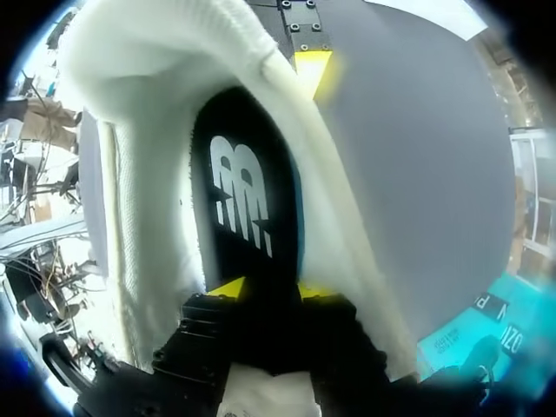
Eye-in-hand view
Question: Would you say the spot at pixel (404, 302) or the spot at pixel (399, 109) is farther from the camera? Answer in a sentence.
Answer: Of the spot at pixel (404, 302) and the spot at pixel (399, 109), the more distant from the viewpoint is the spot at pixel (404, 302).

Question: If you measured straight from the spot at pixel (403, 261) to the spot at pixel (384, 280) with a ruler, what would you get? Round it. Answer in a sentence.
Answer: The actual distance between the spot at pixel (403, 261) and the spot at pixel (384, 280) is close to 1 in.

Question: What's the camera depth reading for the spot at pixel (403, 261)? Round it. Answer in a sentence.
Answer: The estimated depth of the spot at pixel (403, 261) from the camera is 5 in.

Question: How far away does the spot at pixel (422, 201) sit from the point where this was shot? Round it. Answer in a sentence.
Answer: The estimated depth of the spot at pixel (422, 201) from the camera is 4 in.

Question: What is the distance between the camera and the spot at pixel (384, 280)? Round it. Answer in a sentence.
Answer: In this image, the depth of the spot at pixel (384, 280) is roughly 5 in.

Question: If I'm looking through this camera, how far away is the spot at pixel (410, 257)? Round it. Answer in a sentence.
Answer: Along the camera's viewing axis, the spot at pixel (410, 257) is 5 in out.

